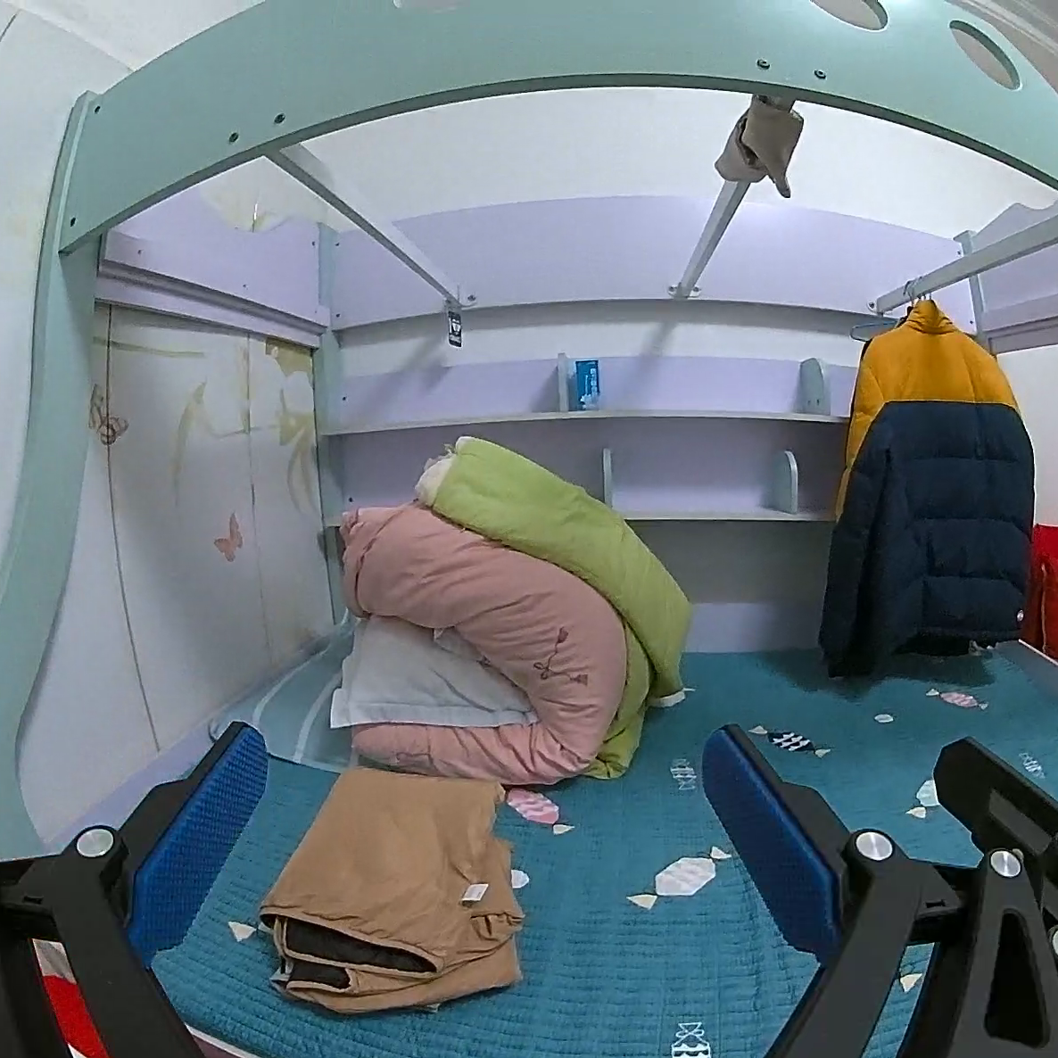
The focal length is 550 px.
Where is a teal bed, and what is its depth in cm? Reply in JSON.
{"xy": [618, 981], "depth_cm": 47.4}
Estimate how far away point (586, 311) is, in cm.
125.3
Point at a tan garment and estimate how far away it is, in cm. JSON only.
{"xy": [396, 893], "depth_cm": 49.4}
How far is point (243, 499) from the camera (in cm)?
108.1
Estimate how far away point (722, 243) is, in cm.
109.5
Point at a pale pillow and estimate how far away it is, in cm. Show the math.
Location: (414, 688)
Endpoints: (431, 631), (432, 725)
Size in pixels = sqrt((432 - 431)^2 + (725 - 631)^2) = 94 px
Physical size ≈ 16.5 cm
Distance = focal length * physical size / size in pixels = 550 * 16.5 / 94 = 96.5 cm
